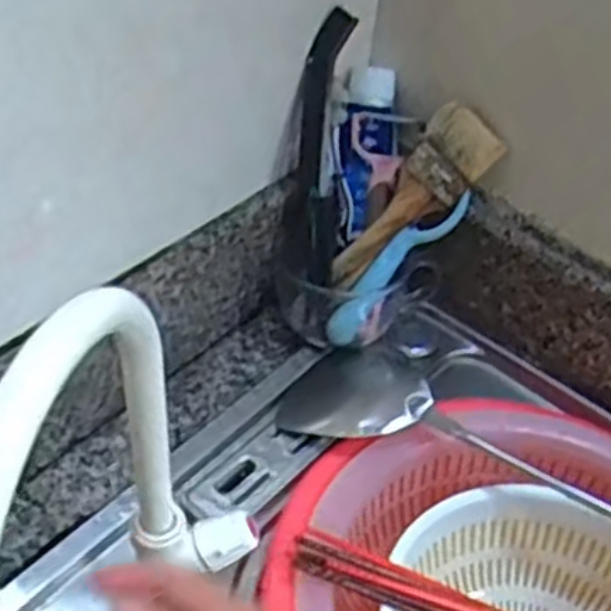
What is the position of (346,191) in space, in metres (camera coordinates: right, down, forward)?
(0.031, -0.085, 0.713)

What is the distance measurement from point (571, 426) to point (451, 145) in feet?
0.725

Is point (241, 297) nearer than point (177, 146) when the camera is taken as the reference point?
No

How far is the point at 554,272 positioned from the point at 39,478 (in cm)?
38.6

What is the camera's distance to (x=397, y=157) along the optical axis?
28.53 inches

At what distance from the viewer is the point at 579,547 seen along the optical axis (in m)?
0.664

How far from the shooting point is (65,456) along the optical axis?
0.641 metres

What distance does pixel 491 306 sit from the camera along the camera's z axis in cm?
74.0

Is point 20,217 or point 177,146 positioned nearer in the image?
point 20,217

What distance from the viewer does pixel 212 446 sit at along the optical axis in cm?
64.3

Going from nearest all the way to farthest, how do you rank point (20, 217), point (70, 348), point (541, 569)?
point (70, 348)
point (20, 217)
point (541, 569)

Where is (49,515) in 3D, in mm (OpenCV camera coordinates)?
(-165, 135, 612)

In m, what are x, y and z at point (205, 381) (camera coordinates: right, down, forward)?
(-0.074, 0.057, 0.707)

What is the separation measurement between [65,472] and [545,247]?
37.3cm

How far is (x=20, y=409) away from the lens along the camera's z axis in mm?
313

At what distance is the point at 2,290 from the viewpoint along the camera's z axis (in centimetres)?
54.7

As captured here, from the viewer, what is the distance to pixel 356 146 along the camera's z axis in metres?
0.718

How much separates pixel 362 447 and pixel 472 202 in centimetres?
20.9

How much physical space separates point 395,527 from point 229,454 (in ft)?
0.440

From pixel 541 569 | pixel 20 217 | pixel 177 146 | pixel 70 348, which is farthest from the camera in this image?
pixel 541 569

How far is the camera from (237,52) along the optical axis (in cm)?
60.1

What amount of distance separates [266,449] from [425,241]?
197 mm

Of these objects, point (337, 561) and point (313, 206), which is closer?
point (337, 561)
